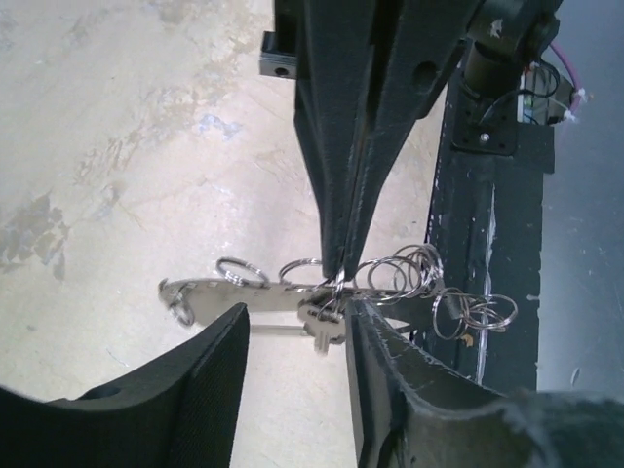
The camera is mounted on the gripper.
Question: Which has the larger distance to the camera, pixel column 273, row 241 or pixel column 71, row 131?
Answer: Pixel column 71, row 131

Question: Which has the larger distance to the camera, pixel column 592, row 30 or pixel column 132, row 258?
Answer: Pixel column 592, row 30

Question: What's the depth to pixel column 517, row 115?
Answer: 47.5 cm

Question: Could you estimate how far pixel column 591, row 220 is from the camera?
Answer: 41.6 cm

Question: Calculate the distance from pixel column 132, row 258 to pixel column 591, row 220.
Answer: 48.0 cm

Question: the depth at pixel column 510, row 82?
Answer: 45.1 cm

